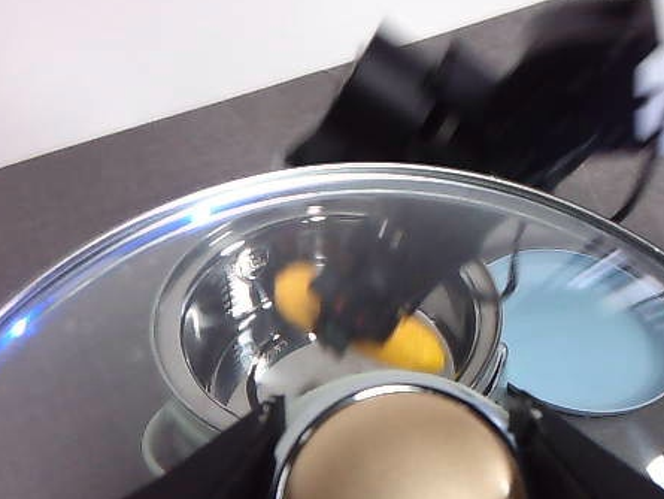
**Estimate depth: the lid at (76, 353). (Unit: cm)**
I'd say 18.6cm.

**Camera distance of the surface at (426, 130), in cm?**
It's about 34.9cm away.

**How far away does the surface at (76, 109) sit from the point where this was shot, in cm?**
It's 83.9cm away.

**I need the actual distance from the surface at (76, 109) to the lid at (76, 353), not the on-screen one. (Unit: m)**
Roughly 0.718m.

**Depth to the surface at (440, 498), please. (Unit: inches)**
The depth is 3.8in.

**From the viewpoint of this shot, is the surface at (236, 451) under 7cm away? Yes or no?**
No

